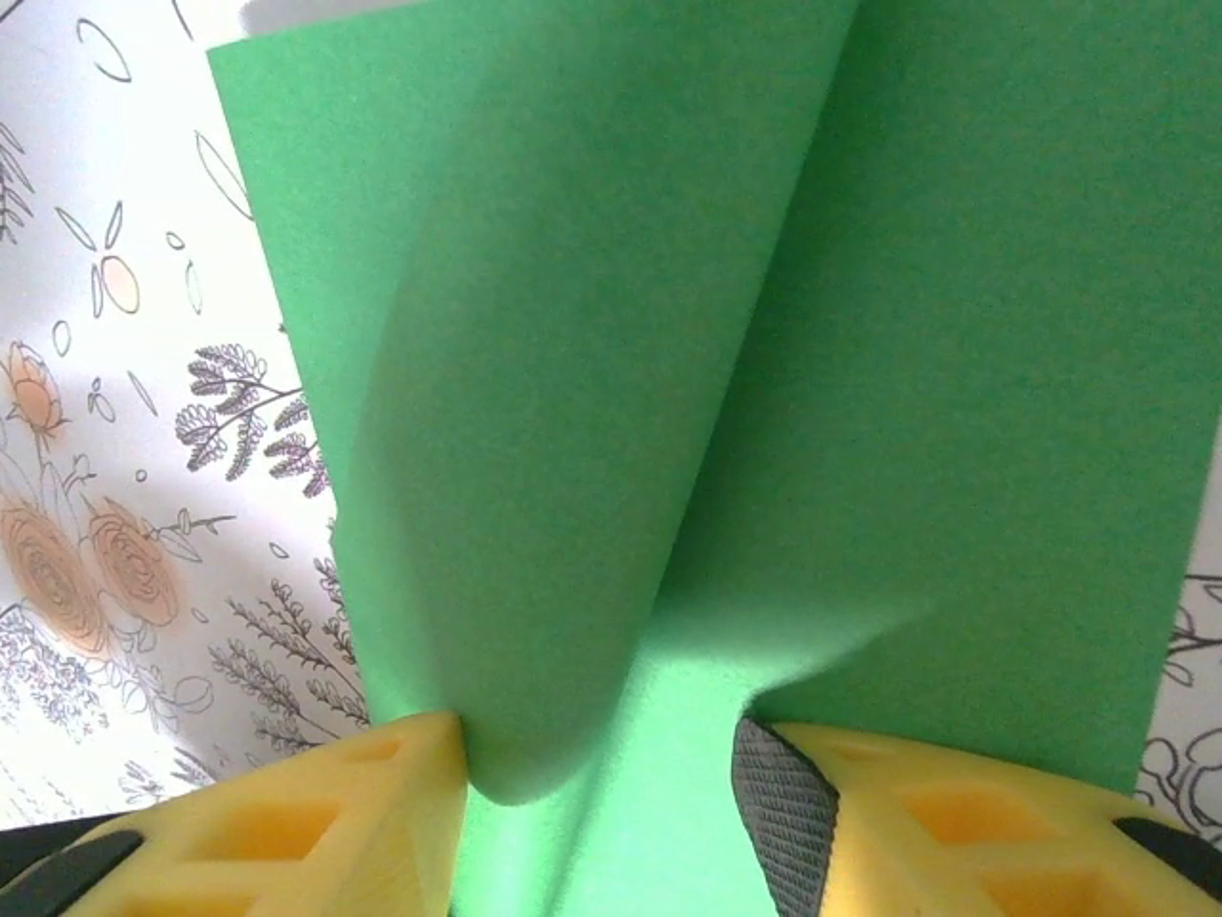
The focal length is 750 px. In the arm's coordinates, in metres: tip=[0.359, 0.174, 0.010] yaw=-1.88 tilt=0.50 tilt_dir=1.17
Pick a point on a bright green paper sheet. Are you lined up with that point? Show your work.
Bright green paper sheet: pixel (757, 348)
Where the gripper would land: (635, 728)
Error right in the image ~ 0.013 m
Error up in the image ~ 0.051 m
Image right, in the arm's axes = (cos(yaw), sin(yaw)) = (cos(-1.88), sin(-1.88)) = (-0.304, -0.953)
Image up, in the arm's axes = (-sin(yaw), cos(yaw)) = (0.953, -0.304)
Move = error right * image right + error up * image up = 0.013 * (-0.304, -0.953) + 0.051 * (0.953, -0.304) = (0.045, -0.028) m
Target = tip + move = (0.359, 0.174) + (0.045, -0.028) = (0.404, 0.146) m
Length of the move = sqrt(0.045**2 + (-0.028)**2) = 0.053 m
Lined up (within 0.02 m)? 0.053 >= 0.02, so no
